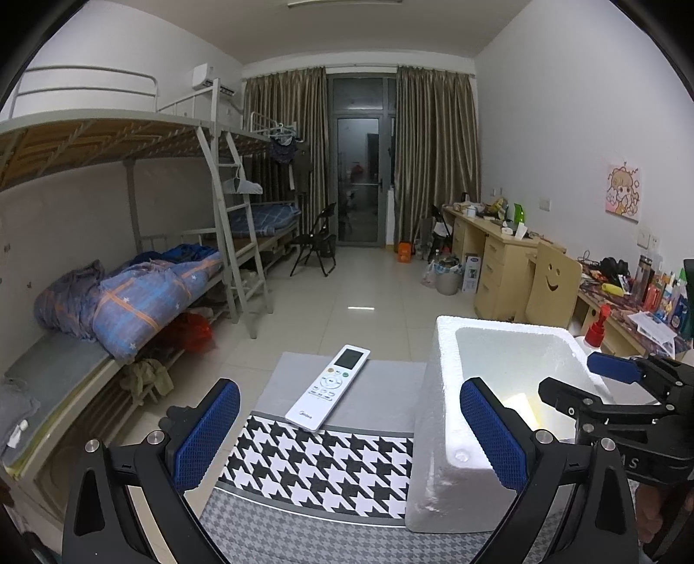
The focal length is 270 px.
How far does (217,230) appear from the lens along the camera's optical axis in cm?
164.8

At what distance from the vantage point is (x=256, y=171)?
3.380 metres

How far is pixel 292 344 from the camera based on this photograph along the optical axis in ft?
5.757

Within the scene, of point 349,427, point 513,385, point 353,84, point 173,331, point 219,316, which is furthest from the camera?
point 353,84

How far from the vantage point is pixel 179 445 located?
6.1 centimetres

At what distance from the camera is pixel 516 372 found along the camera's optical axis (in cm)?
26.1

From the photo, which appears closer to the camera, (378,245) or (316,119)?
(316,119)

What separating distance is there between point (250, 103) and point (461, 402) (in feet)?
14.319

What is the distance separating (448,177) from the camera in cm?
319.3

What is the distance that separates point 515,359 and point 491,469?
6.99 inches

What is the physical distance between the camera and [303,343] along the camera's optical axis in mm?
1767

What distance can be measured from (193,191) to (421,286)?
2.715 metres

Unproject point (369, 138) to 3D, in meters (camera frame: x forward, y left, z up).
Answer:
(3.243, -0.291, 2.300)

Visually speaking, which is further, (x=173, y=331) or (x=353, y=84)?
(x=353, y=84)

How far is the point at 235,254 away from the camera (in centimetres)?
164.2

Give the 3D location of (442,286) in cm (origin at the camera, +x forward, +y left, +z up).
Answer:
(244.2, -89.3, 14.3)

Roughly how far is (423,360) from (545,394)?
153.9 cm

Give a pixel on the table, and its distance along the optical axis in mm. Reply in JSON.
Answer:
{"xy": [391, 382], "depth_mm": 409}
